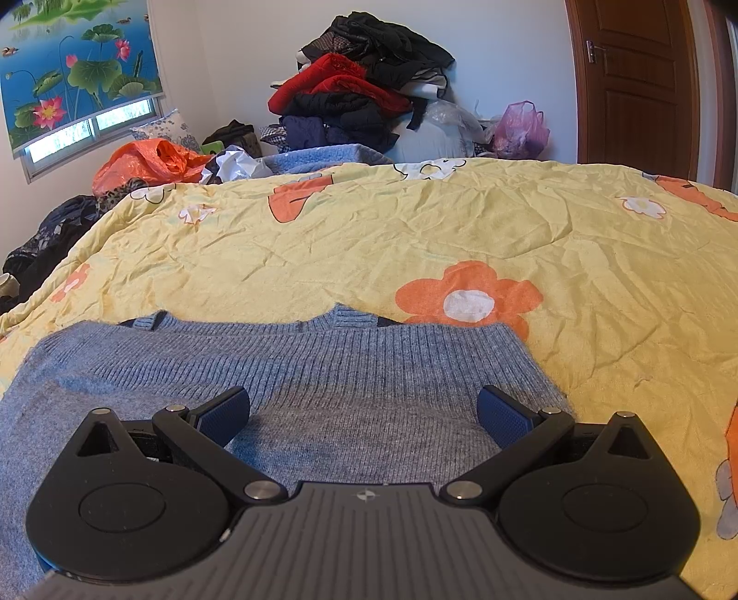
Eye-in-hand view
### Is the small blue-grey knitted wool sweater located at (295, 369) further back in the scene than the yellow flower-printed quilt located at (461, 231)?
no

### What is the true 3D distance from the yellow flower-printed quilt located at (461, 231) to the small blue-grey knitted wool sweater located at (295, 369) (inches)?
8 inches

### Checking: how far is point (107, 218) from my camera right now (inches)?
20 inches

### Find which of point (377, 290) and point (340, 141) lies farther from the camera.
point (340, 141)

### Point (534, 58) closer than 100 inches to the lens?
yes

